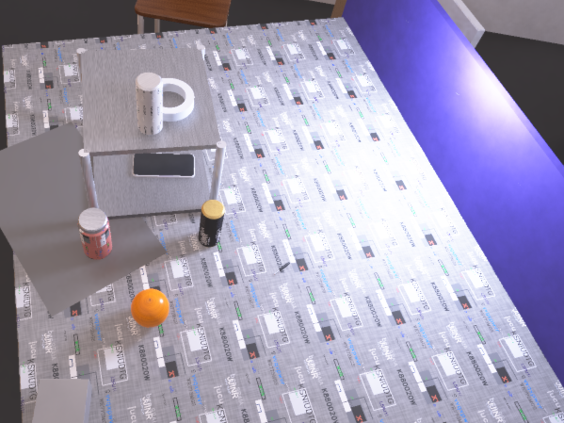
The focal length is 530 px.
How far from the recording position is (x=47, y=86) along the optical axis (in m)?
1.483

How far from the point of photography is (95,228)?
1112 mm

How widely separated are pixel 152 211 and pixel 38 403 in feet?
1.676

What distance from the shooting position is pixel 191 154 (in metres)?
1.422

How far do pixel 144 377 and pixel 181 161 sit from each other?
56.5cm

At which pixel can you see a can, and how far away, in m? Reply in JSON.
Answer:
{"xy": [149, 103], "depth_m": 1.037}

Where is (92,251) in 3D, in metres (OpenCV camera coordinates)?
(-0.427, 0.089, 1.172)

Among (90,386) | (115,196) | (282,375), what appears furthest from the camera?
(115,196)

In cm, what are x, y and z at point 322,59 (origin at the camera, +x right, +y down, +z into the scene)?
(13.1, -49.5, 176.0)

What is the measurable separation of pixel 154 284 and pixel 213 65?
0.774 m

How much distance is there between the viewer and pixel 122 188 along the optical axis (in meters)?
1.318

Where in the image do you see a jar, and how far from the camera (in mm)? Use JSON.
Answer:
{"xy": [95, 233], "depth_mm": 1118}

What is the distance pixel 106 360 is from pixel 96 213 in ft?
1.028

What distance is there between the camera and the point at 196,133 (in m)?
1.145

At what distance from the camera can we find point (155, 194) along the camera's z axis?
132.8cm

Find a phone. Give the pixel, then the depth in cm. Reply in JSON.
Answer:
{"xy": [164, 165], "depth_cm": 137.4}

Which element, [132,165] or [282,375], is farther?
[132,165]

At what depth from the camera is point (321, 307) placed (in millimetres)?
1256

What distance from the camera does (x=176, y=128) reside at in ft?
3.749
